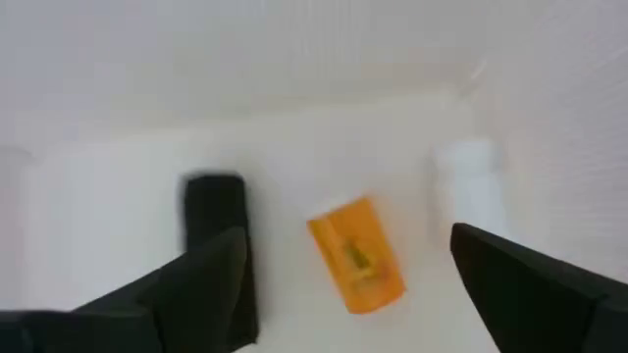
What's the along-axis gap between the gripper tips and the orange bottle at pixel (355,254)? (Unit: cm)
7.4 cm
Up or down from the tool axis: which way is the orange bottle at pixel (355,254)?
down
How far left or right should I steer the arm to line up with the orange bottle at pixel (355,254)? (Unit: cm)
1.4 cm right
